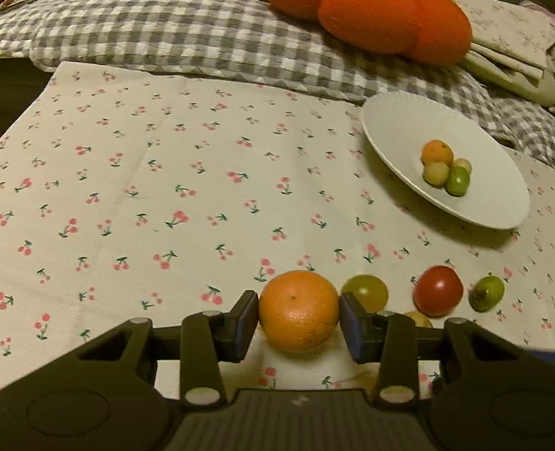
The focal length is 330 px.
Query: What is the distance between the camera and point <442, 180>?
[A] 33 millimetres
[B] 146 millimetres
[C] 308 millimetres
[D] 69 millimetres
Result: C
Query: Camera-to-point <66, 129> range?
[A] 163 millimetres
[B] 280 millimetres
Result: B
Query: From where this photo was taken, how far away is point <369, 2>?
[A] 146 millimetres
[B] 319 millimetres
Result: B
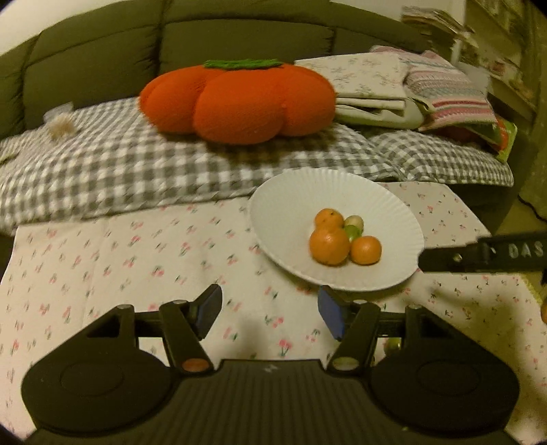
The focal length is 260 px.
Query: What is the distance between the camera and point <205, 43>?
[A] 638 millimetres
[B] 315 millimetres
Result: A
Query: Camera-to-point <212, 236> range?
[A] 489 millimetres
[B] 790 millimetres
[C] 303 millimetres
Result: C
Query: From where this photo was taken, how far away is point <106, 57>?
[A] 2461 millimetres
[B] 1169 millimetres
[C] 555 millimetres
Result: C
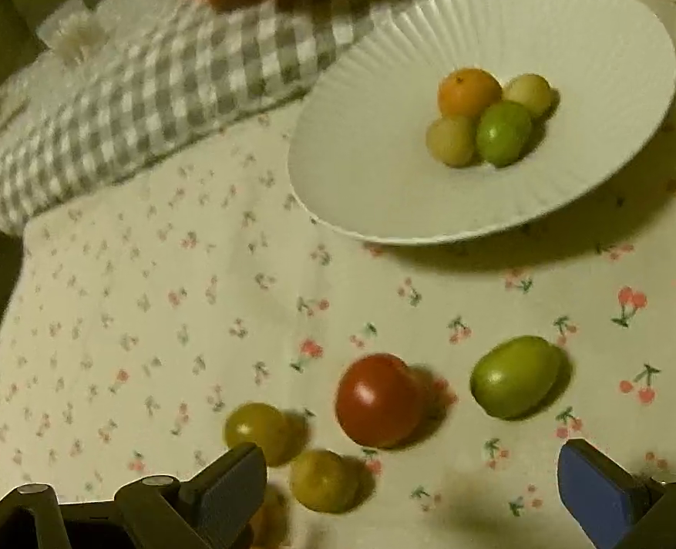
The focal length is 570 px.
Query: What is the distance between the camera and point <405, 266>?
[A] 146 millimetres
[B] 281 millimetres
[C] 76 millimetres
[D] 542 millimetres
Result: B
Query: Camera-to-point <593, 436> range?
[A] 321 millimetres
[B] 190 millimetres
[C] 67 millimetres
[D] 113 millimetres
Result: B
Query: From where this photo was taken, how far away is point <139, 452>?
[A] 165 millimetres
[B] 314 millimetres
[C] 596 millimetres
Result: B
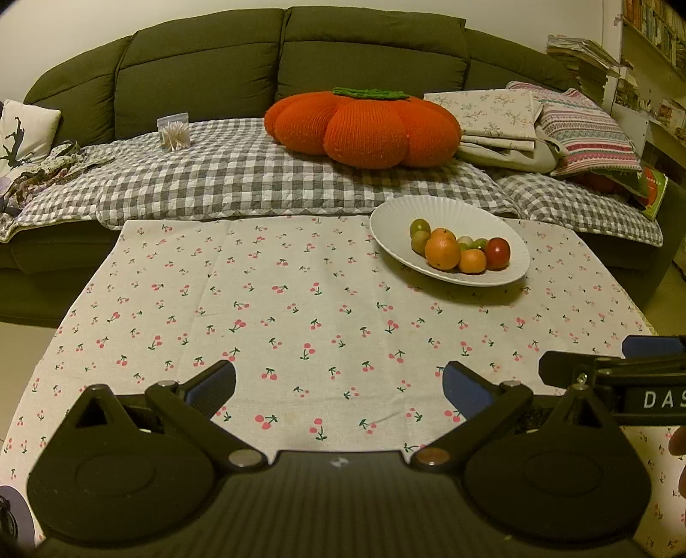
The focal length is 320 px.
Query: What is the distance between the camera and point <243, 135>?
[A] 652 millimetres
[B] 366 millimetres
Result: A
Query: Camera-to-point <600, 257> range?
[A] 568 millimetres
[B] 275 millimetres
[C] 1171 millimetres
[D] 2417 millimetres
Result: A
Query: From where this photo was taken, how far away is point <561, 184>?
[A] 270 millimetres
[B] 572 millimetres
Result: B
